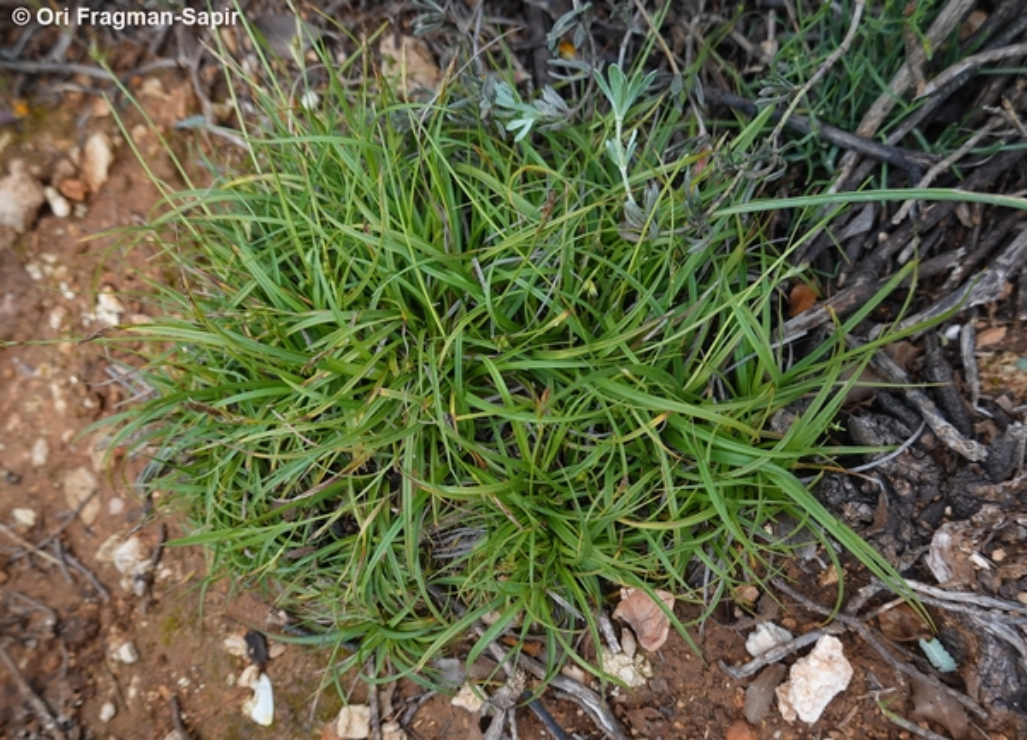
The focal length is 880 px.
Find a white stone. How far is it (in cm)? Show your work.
Pixel: (814, 681)
Edge pixels: (786, 720), (839, 640)
Span in the image = √((839 - 786)² + (720 - 640)²) = 96 px
Real span ≈ 3.5 cm
Distance = focal length × real span / span in the image = 880 × 3.5 / 96 = 32.1 cm
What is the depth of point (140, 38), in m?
0.43
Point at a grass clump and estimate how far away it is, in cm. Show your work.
Pixel: (481, 371)
Edge pixels: (146, 358), (856, 371)
Span in the image = √((856 - 146)² + (371 - 358)²) = 710 px
Real span ≈ 27.5 cm
Distance = focal length × real span / span in the image = 880 × 27.5 / 710 = 34.1 cm
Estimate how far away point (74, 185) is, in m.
0.41
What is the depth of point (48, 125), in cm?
41.5
